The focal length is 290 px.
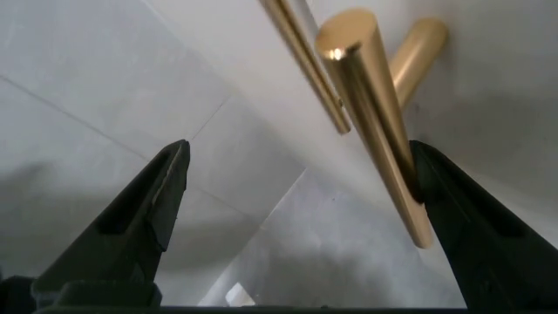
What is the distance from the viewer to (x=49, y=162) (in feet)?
1.676

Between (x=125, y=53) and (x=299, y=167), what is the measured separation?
0.532 meters

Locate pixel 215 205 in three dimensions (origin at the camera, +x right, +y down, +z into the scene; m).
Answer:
(-0.166, 0.129, 0.752)

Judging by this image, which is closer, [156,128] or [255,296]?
[156,128]

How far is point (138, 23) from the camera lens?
46.9 centimetres

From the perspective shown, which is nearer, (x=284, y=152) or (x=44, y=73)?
(x=44, y=73)

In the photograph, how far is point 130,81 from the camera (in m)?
0.506

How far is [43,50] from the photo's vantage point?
0.425 meters

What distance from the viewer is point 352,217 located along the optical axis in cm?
75.3

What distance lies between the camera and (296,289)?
762 mm

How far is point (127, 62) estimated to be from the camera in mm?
489

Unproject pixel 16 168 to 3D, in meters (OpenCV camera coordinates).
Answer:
(-0.460, 0.021, 0.492)

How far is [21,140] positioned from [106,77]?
17.5cm

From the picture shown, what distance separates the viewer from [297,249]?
0.807 m

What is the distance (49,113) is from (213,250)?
549mm

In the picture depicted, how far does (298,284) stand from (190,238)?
321 millimetres

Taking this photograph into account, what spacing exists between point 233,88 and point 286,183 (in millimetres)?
347

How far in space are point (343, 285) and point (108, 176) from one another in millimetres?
590

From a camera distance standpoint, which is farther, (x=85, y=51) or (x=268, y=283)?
(x=268, y=283)

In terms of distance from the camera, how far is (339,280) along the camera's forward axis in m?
0.708

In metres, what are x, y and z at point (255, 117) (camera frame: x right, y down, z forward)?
(-0.055, -0.095, 0.685)
